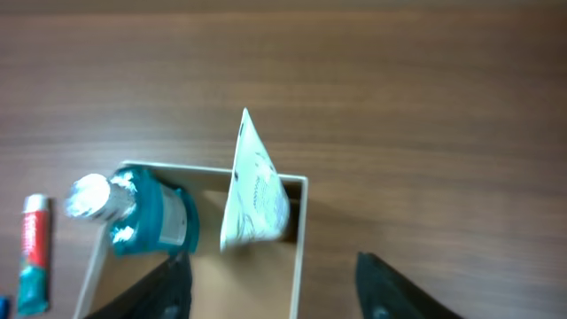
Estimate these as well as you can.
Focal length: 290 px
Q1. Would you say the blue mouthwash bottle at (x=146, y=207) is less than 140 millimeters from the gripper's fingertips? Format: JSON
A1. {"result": false}

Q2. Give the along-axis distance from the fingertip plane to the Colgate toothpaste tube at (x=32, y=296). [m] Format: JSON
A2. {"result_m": 0.166}

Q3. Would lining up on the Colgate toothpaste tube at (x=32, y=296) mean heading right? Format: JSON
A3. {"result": false}

